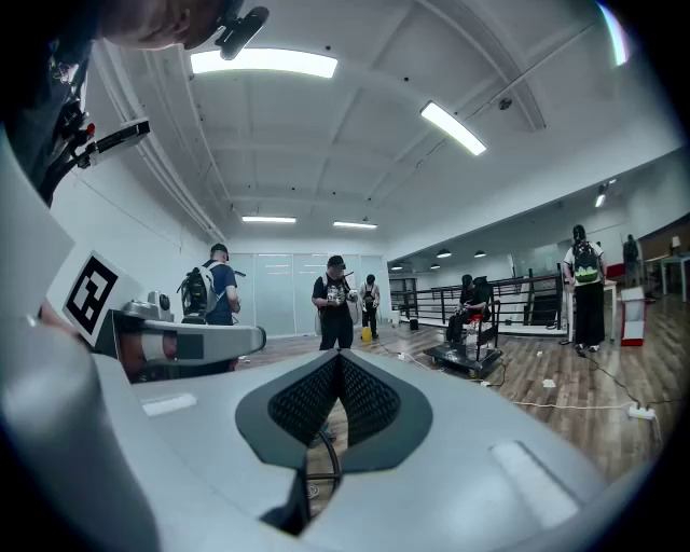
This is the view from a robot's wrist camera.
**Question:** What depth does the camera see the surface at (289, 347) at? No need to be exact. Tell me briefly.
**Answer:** The surface at (289, 347) is at a depth of 131 in.

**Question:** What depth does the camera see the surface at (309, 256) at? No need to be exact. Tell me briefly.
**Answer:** The surface at (309, 256) is at a depth of 193 in.

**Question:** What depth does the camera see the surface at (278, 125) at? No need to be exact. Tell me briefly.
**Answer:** The surface at (278, 125) is at a depth of 80 in.

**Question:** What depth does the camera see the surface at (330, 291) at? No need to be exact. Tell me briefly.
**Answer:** The surface at (330, 291) is at a depth of 75 in.

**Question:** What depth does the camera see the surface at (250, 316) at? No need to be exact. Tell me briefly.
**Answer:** The surface at (250, 316) is at a depth of 159 in.

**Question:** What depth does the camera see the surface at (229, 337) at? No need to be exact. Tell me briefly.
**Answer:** The surface at (229, 337) is at a depth of 5 in.

